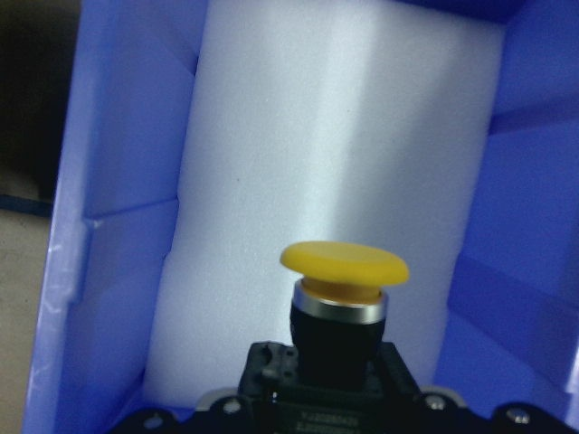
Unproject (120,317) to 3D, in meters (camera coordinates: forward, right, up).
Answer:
(0.196, -0.079, -0.047)

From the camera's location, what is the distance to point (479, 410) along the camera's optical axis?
21.1 centimetres

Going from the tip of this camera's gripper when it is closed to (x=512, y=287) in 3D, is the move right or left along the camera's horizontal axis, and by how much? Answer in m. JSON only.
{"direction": "right", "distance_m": 0.093}

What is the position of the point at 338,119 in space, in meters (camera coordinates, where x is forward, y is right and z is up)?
(0.246, 0.028, 0.057)

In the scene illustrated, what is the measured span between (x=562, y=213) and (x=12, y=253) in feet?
1.059

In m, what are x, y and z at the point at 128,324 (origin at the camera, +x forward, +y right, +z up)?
(0.208, -0.081, -0.053)

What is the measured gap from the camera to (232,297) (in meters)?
0.255

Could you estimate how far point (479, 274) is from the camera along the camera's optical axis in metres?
0.228

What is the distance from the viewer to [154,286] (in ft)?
0.789

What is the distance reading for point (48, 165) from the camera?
0.910ft

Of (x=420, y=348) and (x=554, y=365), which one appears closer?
(x=554, y=365)

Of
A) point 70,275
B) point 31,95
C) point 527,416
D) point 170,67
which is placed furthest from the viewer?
point 31,95

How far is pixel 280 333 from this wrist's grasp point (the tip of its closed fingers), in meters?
0.099

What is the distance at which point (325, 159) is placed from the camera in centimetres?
24.8

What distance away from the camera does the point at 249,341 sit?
25.7 cm

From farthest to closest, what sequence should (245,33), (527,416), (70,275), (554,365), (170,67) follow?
(245,33), (170,67), (554,365), (70,275), (527,416)

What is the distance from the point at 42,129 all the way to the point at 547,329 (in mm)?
306

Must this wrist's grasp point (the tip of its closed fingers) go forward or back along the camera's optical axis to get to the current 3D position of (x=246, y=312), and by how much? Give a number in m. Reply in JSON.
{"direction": "forward", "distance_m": 0.095}

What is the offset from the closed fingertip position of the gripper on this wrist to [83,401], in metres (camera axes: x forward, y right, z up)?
(0.012, -0.097, -0.018)

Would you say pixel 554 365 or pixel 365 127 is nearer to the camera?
pixel 554 365

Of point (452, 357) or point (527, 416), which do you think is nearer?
point (527, 416)

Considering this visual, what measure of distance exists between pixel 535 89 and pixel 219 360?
22.9 cm

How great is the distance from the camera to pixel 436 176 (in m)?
0.249

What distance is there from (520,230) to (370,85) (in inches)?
4.46

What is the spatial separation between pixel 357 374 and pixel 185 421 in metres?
0.052

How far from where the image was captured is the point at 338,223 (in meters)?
0.251

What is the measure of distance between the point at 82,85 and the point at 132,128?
0.101 feet
